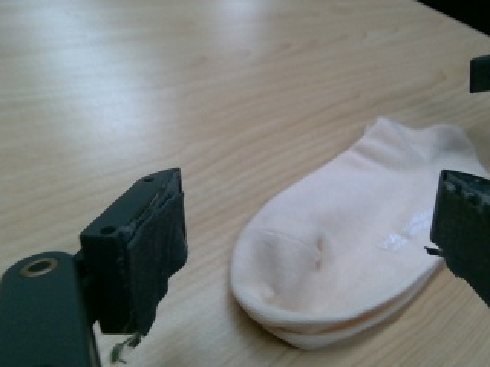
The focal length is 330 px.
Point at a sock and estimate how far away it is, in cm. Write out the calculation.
Location: (333, 265)
Endpoints: (314, 173), (414, 293)
Apparent size = sqrt((414 - 314)^2 + (293 - 173)^2) = 156 px
True size: about 8.0 cm
Depth = focal length * true size / apparent size = 330 * 8.0 / 156 = 16.9 cm
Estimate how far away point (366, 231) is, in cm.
17.2
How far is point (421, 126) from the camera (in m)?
0.262
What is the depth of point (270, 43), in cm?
31.4
